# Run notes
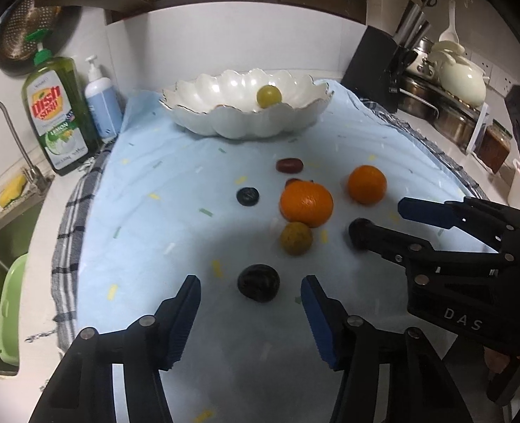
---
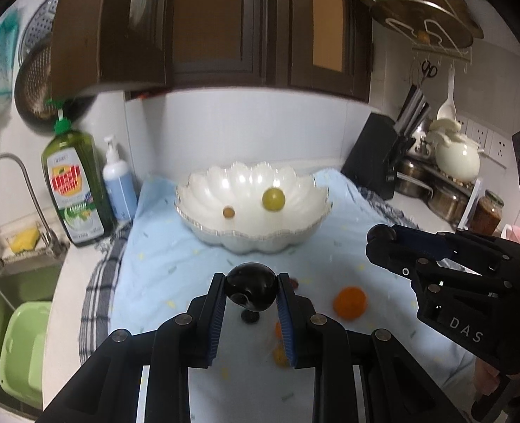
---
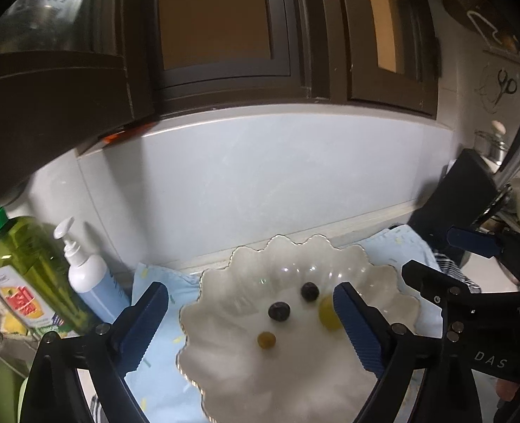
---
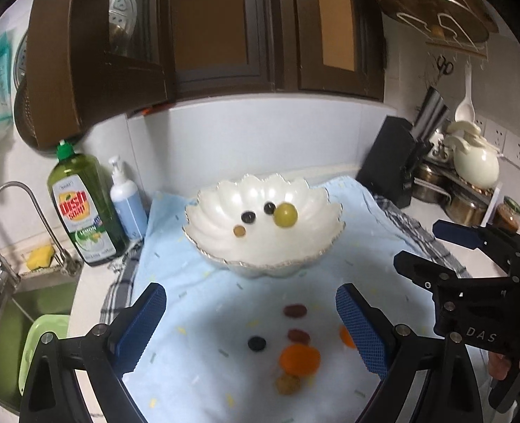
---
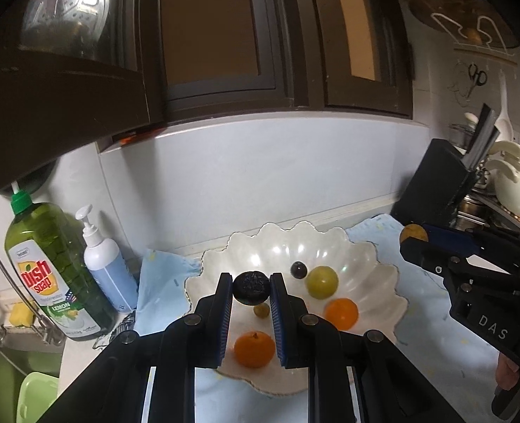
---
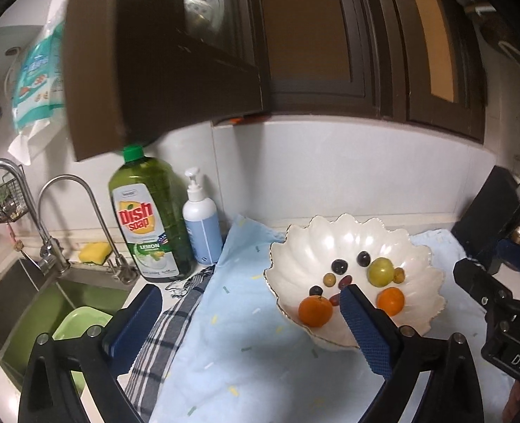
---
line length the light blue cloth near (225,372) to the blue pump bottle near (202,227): 230 millimetres
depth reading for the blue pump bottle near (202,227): 354 millimetres
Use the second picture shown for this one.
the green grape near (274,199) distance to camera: 433 millimetres
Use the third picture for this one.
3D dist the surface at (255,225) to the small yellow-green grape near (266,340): 163 millimetres
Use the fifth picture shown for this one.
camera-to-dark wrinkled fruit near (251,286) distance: 116 millimetres
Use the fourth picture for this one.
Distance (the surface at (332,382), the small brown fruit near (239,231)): 303 millimetres
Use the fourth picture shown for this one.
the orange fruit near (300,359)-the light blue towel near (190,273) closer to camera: the orange fruit
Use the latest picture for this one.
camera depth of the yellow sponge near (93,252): 426 millimetres
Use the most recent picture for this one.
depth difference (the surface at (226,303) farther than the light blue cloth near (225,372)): 107 millimetres
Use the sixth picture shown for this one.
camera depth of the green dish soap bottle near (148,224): 305 millimetres
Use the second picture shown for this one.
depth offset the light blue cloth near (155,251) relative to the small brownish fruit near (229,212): -80 millimetres
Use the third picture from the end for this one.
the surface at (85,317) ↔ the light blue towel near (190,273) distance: 217 millimetres
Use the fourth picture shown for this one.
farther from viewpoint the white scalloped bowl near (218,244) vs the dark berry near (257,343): the white scalloped bowl
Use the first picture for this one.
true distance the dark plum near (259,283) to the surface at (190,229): 88 millimetres
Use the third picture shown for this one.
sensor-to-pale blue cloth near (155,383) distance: 185 millimetres
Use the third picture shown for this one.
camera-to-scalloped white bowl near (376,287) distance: 258 millimetres
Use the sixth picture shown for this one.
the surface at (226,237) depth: 430 millimetres
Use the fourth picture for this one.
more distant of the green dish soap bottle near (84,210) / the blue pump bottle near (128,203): the blue pump bottle
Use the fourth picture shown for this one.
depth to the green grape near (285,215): 417 millimetres
